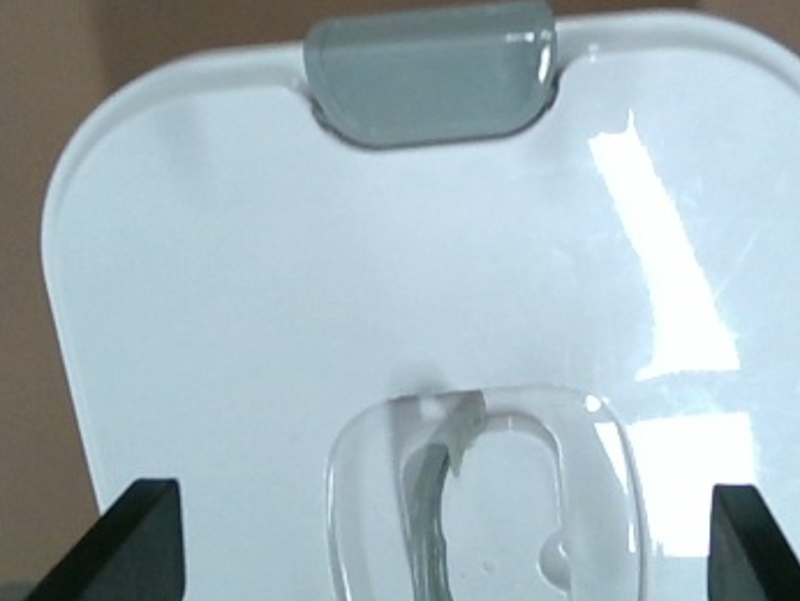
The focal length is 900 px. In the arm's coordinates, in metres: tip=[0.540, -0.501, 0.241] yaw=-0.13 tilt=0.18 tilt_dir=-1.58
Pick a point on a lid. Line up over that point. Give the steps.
Lid: at (456, 366)
Where the gripper would land: (457, 320)
Offset right in the picture ~ -0.001 m
Offset up in the picture ~ -0.015 m
Picture right, in the arm's axes = (cos(yaw), sin(yaw)) = (cos(-0.13), sin(-0.13)) = (0.992, -0.130)
Picture up, in the arm's axes = (-sin(yaw), cos(yaw)) = (0.130, 0.992)
Move = offset right * picture right + offset up * picture up = -0.001 * (0.992, -0.130) + (-0.015) * (0.130, 0.992) = (-0.003, -0.015) m
Goal = tip + move = (0.540, -0.501) + (-0.003, -0.015) = (0.537, -0.516) m
Distance to move = sqrt((-0.003)**2 + (-0.015)**2) = 0.015 m
Lined up before the move (within 0.02 m)? 0.015 < 0.02, so yes
